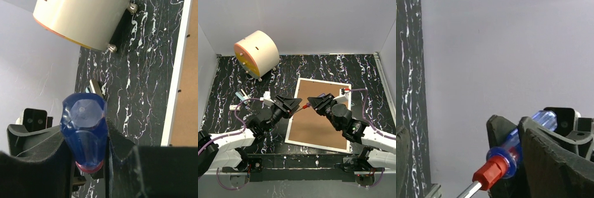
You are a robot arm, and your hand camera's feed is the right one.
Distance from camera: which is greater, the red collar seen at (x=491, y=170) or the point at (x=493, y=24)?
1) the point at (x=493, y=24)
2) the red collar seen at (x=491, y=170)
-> 1
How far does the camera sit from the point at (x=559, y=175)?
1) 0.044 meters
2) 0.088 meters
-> 2
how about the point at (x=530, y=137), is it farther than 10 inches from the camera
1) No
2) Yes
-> 1
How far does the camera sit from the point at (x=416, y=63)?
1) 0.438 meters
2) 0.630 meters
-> 2
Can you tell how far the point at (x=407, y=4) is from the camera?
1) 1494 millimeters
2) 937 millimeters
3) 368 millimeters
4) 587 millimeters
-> 4
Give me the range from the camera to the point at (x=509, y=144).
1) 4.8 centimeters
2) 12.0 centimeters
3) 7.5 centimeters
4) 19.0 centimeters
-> 4
